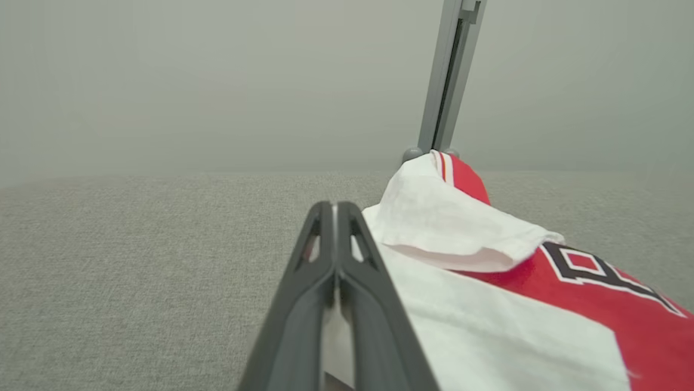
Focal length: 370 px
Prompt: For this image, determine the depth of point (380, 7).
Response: About 57.1 cm.

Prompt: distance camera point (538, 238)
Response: About 19.1 cm.

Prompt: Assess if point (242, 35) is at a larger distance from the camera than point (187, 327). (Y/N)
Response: Y.

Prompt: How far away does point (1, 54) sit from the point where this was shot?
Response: About 55.0 cm.

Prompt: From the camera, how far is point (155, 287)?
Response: About 23.0 cm.

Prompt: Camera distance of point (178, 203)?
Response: About 31.6 cm.

